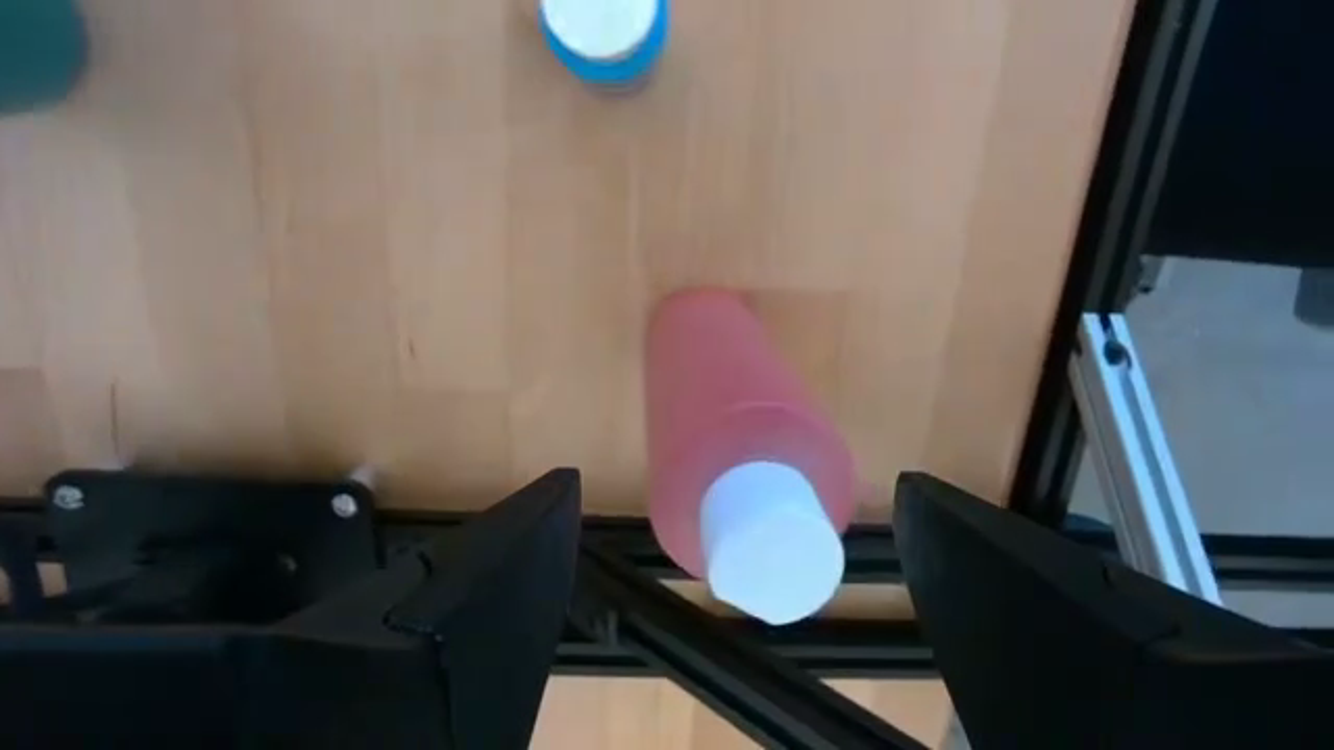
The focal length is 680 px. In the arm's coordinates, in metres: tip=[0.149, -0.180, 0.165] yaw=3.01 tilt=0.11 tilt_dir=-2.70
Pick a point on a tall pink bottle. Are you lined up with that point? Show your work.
Tall pink bottle: pixel (740, 469)
Going straight down, the gripper lands at: (694, 392)
Offset right in the image ~ 0.008 m
Offset up in the image ~ -0.011 m
Image right, in the arm's axes = (cos(yaw), sin(yaw)) = (cos(3.01), sin(3.01)) = (-0.991, 0.131)
Image up, in the arm's axes = (-sin(yaw), cos(yaw)) = (-0.131, -0.991)
Move = offset right * image right + offset up * image up = 0.008 * (-0.991, 0.131) + (-0.011) * (-0.131, -0.991) = (-0.006, 0.012) m
Goal = tip + move = (0.149, -0.180) + (-0.006, 0.012) = (0.143, -0.168) m
Distance to move = sqrt((-0.006)**2 + 0.012**2) = 0.013 m
Lined up (within 0.02 m)? 0.013 < 0.02, so yes
